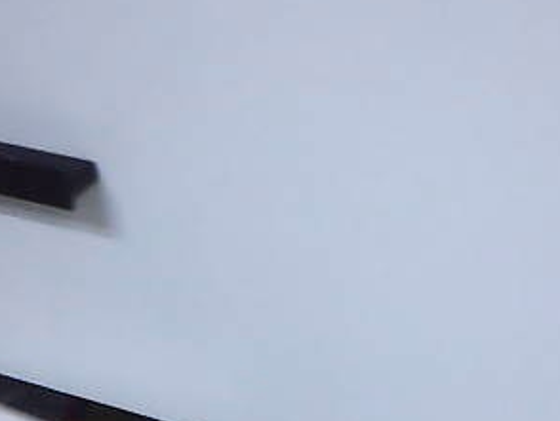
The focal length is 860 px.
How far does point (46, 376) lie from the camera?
1.039 ft

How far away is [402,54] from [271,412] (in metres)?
0.131

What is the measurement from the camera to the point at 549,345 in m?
0.219

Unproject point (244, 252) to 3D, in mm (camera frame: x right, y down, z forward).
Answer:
(-10, 12, 248)

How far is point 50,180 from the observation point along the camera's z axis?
0.249 m

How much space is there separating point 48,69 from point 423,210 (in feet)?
0.357

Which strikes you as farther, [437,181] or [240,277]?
[240,277]

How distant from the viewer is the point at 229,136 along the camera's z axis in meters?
0.231

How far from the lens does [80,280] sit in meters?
0.283

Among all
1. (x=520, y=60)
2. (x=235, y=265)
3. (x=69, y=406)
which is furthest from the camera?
(x=69, y=406)

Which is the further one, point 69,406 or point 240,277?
point 69,406

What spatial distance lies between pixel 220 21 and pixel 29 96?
0.068 m

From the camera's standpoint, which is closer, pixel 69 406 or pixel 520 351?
pixel 520 351

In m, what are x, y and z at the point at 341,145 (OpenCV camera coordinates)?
(0.015, -0.016, 0.218)

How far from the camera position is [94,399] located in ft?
1.027

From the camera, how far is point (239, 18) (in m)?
0.214

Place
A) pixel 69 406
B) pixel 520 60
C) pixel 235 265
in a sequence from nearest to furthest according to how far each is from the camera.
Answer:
pixel 520 60 → pixel 235 265 → pixel 69 406

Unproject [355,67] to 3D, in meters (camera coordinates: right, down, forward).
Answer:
(0.018, -0.033, 0.206)

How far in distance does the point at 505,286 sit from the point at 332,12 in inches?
3.14

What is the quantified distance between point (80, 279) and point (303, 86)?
110 millimetres

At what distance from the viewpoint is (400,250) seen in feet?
0.737

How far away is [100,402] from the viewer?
31.2cm
